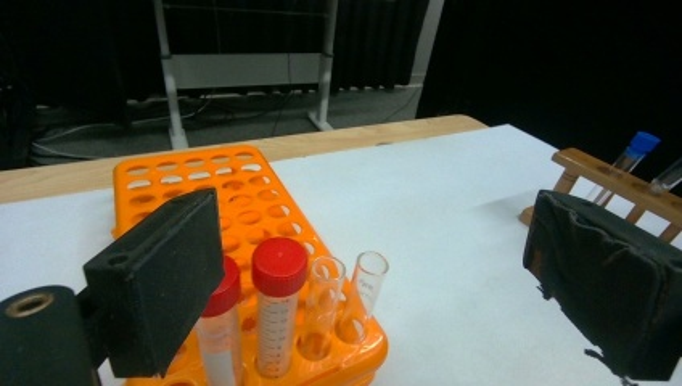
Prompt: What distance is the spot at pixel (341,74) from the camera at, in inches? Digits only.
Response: 91.3

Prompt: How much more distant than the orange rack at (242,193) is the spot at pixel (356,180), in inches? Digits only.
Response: 5.0

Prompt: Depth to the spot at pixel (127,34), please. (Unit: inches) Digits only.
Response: 65.9

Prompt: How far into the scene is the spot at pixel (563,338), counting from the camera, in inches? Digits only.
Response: 10.4

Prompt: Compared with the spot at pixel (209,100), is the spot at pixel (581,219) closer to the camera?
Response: Yes.

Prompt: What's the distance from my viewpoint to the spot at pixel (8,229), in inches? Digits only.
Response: 11.1

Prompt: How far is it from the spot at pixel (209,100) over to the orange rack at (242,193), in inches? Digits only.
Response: 76.4

